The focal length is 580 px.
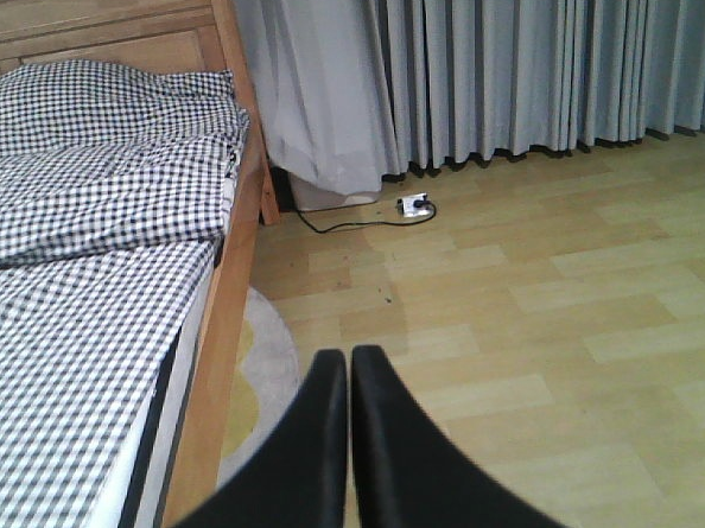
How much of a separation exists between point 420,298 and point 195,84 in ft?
3.283

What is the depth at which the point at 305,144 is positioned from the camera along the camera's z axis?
2.097 meters

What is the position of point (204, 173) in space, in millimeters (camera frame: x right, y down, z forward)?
(-320, -196, 1264)

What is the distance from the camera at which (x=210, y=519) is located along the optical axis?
65 millimetres

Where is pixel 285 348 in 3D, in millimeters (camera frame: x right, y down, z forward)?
(-179, 225, 1579)

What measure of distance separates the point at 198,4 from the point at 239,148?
1.896 feet

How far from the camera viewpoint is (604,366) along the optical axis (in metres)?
1.402

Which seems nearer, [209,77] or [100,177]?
[100,177]

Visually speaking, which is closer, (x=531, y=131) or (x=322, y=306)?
(x=322, y=306)

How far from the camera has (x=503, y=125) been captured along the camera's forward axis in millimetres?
2373

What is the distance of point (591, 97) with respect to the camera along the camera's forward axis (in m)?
2.268

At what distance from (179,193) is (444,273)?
2.952 feet

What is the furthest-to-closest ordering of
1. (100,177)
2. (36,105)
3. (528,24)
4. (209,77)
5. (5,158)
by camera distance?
(528,24)
(209,77)
(36,105)
(5,158)
(100,177)

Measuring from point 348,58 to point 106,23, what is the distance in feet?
2.580

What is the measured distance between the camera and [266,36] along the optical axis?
79.06 inches

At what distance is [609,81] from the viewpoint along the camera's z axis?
89.51 inches

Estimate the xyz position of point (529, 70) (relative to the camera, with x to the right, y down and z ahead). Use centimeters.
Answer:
(67.4, -73.7, 223.4)

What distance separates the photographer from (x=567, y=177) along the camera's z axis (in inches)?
88.65

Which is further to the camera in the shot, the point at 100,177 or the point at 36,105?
the point at 36,105

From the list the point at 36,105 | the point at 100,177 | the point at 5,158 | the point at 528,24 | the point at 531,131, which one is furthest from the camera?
the point at 531,131

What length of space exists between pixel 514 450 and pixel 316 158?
1.248 metres

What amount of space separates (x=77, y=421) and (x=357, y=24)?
1671 millimetres

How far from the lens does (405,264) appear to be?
1884mm
